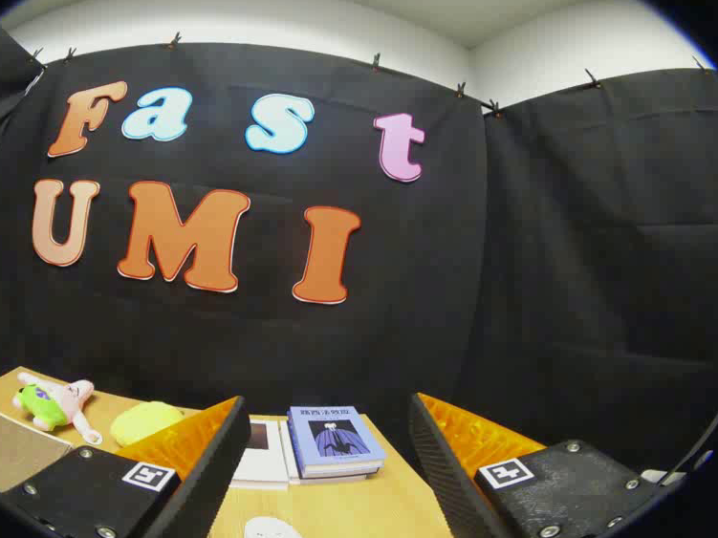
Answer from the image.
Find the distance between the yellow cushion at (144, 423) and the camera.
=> 41.4 cm
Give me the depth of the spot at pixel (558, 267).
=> 80.4 cm
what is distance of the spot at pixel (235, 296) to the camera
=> 79.6 cm
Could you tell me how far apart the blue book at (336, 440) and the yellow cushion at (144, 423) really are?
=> 37.2 cm
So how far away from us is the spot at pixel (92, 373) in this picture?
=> 64.3 cm
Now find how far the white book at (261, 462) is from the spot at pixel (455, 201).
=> 101.2 cm
